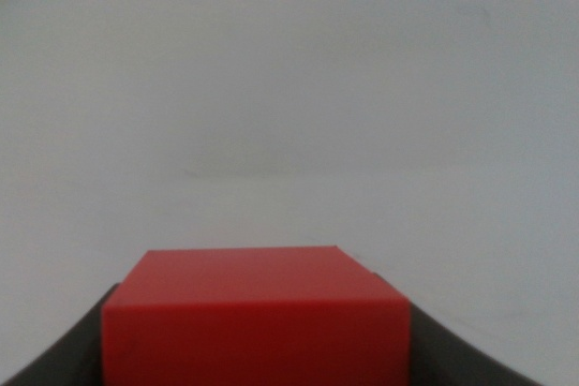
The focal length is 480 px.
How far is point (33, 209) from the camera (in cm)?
20.0
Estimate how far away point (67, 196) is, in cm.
20.1
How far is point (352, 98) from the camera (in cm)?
20.8
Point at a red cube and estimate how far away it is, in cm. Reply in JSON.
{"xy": [256, 314], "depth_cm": 9.0}
